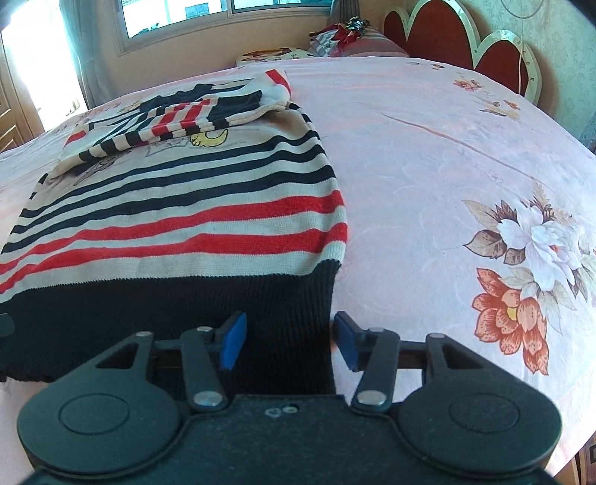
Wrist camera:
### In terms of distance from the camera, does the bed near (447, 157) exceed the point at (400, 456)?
Yes

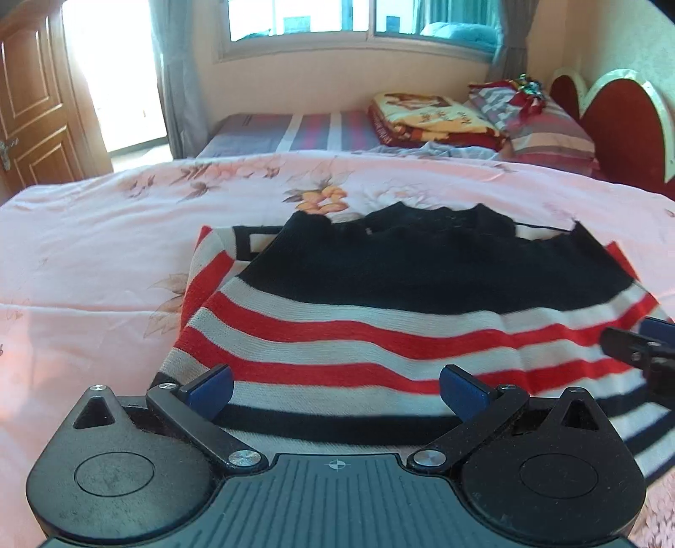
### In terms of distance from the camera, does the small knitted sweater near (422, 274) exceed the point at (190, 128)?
No

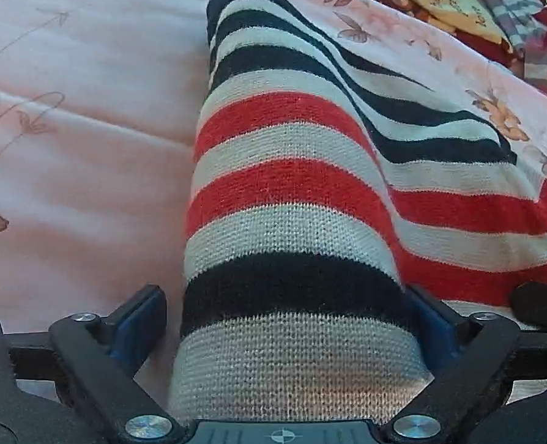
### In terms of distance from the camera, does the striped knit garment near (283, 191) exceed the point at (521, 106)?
No

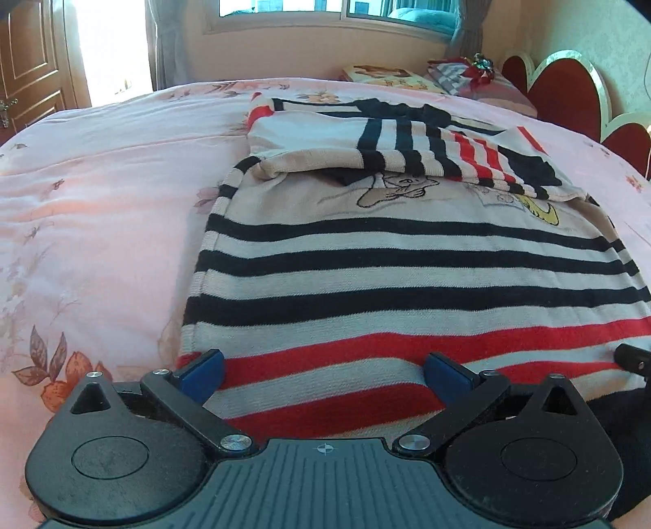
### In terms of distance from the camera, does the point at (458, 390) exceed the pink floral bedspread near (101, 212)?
No

